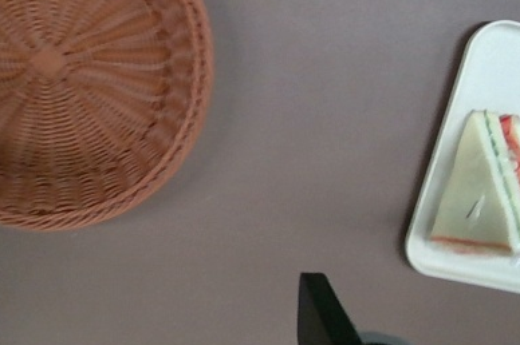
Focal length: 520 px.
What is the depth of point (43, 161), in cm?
49.7
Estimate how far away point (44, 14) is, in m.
0.47
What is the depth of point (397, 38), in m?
0.50
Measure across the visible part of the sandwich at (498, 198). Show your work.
True span ≈ 14.0 cm
Edges: (491, 253), (510, 115)
Span in pixels = √((510 − 491)² + (253 − 115)²) = 139 px
